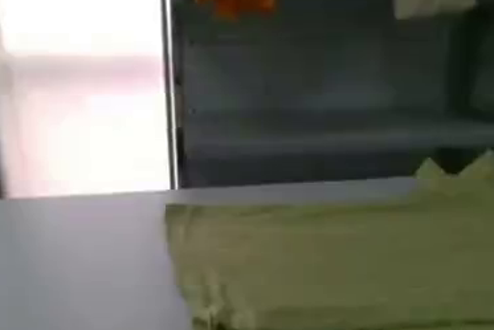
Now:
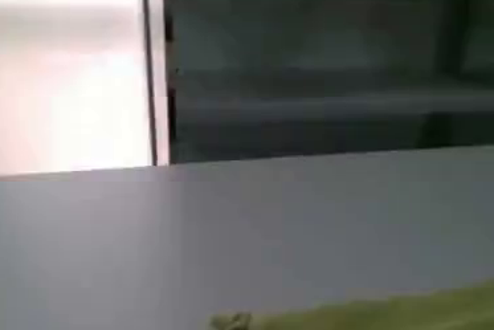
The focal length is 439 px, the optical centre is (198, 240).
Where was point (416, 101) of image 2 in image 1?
[418, 137]
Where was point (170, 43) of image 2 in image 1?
[179, 86]
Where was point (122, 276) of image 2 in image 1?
[98, 273]
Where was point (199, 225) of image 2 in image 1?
[170, 238]
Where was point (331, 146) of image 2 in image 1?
[344, 180]
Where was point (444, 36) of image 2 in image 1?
[452, 76]
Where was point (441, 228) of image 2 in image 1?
[376, 243]
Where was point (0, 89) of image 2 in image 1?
[37, 128]
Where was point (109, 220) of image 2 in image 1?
[98, 233]
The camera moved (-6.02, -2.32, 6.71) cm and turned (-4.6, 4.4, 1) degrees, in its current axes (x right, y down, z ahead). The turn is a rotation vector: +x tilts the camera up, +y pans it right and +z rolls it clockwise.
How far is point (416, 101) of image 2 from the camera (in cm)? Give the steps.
Match in image 1: (418, 137)
Lens distortion: small
Corrected for the turn = (418, 137) rotated by (4.6, -4.4, -1) degrees = (380, 100)
Disparity in x = 380 − 416 = -36 px
Pixels from centre = 380 − 198 = 182 px
Depth = (focal length × move right − pixels from centre × move ahead) ÷ disparity = (439 × (-6.02) − 182 × 6.71) ÷ (-36) = (-2642.78 − 1221.22) ÷ (-36) = -3864 ÷ (-36) = 107.3 cm
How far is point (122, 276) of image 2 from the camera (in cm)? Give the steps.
Match in image 1: (98, 273)
Lens distortion: small
Corrected for the turn = (98, 273) rotated by (4.6, -4.4, -1) degrees = (62, 240)
Disparity in x = 62 − 122 = -60 px
Pixels from centre = 62 − 198 = -136 px
Depth = (focal length × move right − pixels from centre × move ahead) ÷ disparity = (439 × (-6.02) − (-136) × 6.71) ÷ (-60) = (-2642.78 − (-912.56)) ÷ (-60) = -1730.22 ÷ (-60) = 28.8 cm
